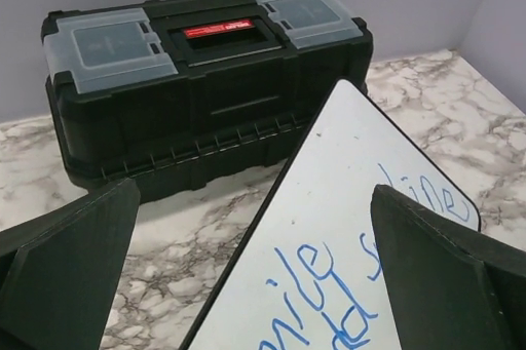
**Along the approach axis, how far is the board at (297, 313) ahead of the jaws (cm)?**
2.8 centimeters

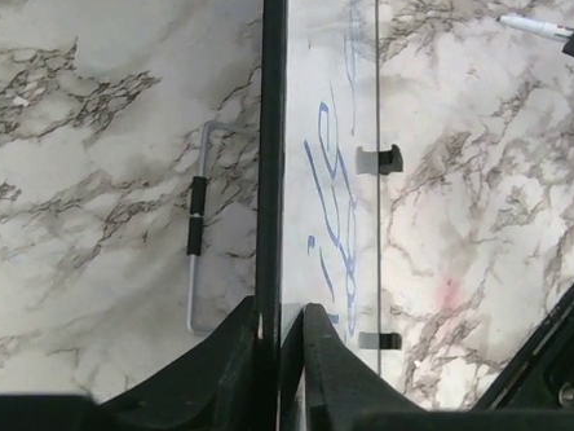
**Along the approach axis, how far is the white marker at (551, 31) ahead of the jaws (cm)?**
25.4 centimeters

